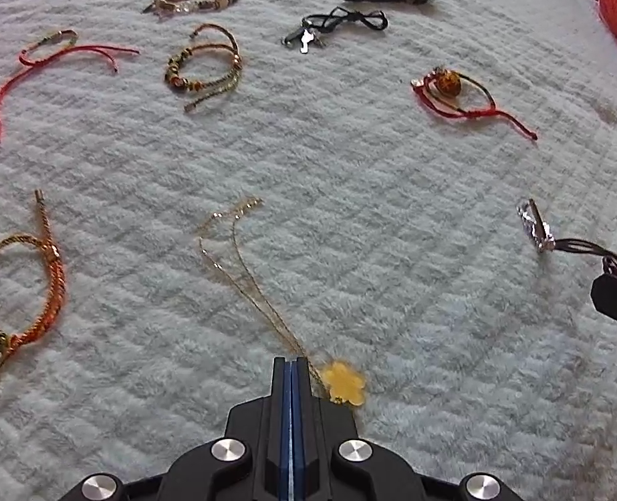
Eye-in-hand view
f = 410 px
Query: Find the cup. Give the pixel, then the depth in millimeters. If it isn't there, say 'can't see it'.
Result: can't see it
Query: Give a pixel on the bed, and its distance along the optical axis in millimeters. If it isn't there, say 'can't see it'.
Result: (356, 194), 211 mm
